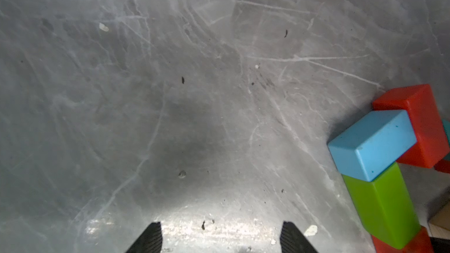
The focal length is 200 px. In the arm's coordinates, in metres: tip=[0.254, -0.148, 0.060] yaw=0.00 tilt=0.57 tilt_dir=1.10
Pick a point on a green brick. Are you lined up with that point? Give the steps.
Green brick: pixel (380, 197)
Spot straight below the gripper: (209, 196)
Error right in the picture ≈ 0.126 m
Error up in the picture ≈ -0.004 m
Picture right, in the arm's axes = (cos(yaw), sin(yaw)) = (cos(0.00), sin(0.00)) = (1.000, 0.000)
Picture up, in the arm's axes = (-sin(yaw), cos(yaw)) = (0.000, 1.000)
Move = error right × picture right + error up × picture up = 0.126 × (1.000, 0.000) + (-0.004) × (0.000, 1.000) = (0.126, -0.004) m
New position = tip + move = (0.254, -0.148) + (0.126, -0.004) = (0.380, -0.152) m
Length of the move = √(0.126² + (-0.004)²) = 0.126 m
Lined up (within 0.02 m)? 0.126 ≥ 0.02, so no
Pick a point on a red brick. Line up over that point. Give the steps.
Red brick: pixel (413, 99)
Spot straight below the gripper: (209, 196)
Error right in the picture ≈ 0.158 m
Error up in the picture ≈ 0.067 m
Picture right, in the arm's axes = (cos(yaw), sin(yaw)) = (cos(0.00), sin(0.00)) = (1.000, 0.000)
Picture up, in the arm's axes = (-sin(yaw), cos(yaw)) = (0.000, 1.000)
Move = error right × picture right + error up × picture up = 0.158 × (1.000, 0.000) + 0.067 × (0.000, 1.000) = (0.158, 0.067) m
New position = tip + move = (0.254, -0.148) + (0.158, 0.067) = (0.412, -0.081) m
Length of the move = √(0.158² + 0.067²) = 0.172 m
Already lined up (within 0.02 m)? 0.172 ≥ 0.02, so no
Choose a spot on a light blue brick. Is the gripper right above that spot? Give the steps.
Light blue brick: pixel (369, 146)
Spot straight below the gripper: (209, 196)
Error right in the picture ≈ 0.114 m
Error up in the picture ≈ 0.033 m
Picture right, in the arm's axes = (cos(yaw), sin(yaw)) = (cos(0.00), sin(0.00)) = (1.000, 0.000)
Picture up, in the arm's axes = (-sin(yaw), cos(yaw)) = (0.000, 1.000)
Move = error right × picture right + error up × picture up = 0.114 × (1.000, 0.000) + 0.033 × (0.000, 1.000) = (0.114, 0.033) m
New position = tip + move = (0.254, -0.148) + (0.114, 0.033) = (0.368, -0.115) m
Length of the move = √(0.114² + 0.033²) = 0.119 m
Lined up (within 0.02 m)? 0.119 ≥ 0.02, so no
